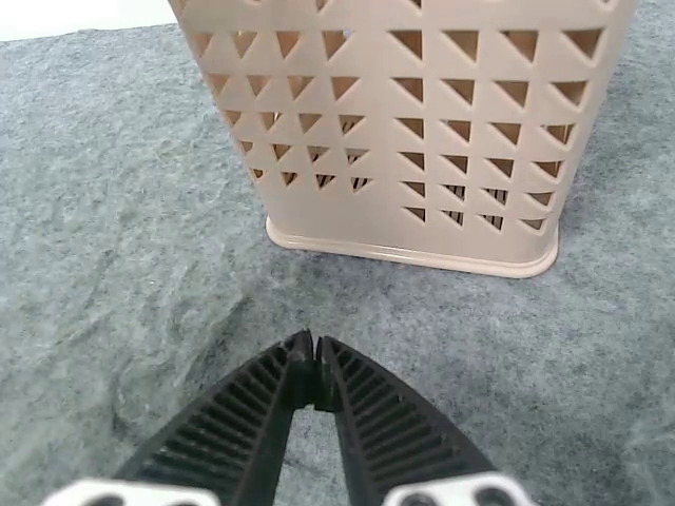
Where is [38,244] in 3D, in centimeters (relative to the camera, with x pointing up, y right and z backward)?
(0.5, -16.6, -25.6)

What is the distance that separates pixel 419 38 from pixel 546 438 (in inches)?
5.56

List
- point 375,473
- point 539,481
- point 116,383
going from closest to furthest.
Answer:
1. point 375,473
2. point 539,481
3. point 116,383

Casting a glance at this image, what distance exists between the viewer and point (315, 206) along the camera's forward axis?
0.211m

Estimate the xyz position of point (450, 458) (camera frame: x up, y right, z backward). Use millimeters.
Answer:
(-36, 18, -83)

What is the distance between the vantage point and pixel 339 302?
0.702 feet

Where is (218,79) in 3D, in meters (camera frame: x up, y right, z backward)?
(0.061, -0.045, -0.167)

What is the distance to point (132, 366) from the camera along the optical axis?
0.681 feet

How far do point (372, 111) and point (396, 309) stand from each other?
0.288 feet

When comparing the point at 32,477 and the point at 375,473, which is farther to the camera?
the point at 32,477

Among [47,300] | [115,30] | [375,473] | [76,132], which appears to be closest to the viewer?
[375,473]

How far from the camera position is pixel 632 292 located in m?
0.198

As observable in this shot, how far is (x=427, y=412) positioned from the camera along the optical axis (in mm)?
93

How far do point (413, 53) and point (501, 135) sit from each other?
4.0cm

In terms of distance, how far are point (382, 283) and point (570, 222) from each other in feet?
0.302

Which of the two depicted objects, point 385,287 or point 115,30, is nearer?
point 385,287

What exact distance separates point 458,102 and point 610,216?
0.117 metres

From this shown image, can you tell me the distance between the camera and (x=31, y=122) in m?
0.323

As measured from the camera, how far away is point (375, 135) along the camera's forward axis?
0.168 metres

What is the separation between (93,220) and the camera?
0.859ft

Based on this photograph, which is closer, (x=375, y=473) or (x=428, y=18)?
(x=375, y=473)

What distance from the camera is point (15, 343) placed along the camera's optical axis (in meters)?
0.221

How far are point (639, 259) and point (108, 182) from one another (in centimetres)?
27.9
